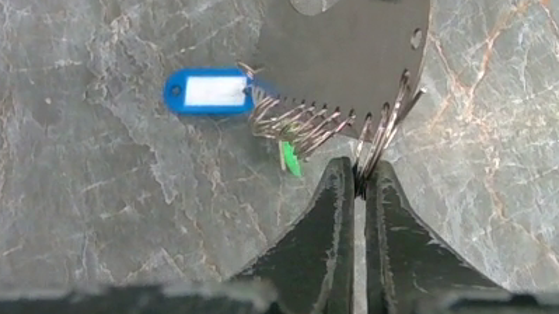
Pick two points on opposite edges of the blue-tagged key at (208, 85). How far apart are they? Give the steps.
Actual span ≈ 2.2 cm
Opposite edges: (208, 67), (208, 114)
Apparent span = 114 - 67 = 47 px
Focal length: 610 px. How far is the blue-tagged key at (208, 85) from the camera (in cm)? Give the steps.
Depth = focal length · actual span / apparent span = 610 · 2.2 / 47 = 28.6 cm
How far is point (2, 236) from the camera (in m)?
0.27
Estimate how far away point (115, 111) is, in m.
0.29
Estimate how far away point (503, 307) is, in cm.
3.3
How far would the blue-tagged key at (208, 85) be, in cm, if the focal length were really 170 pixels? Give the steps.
Depth = focal length · actual span / apparent span = 170 · 2.2 / 47 = 8.0 cm
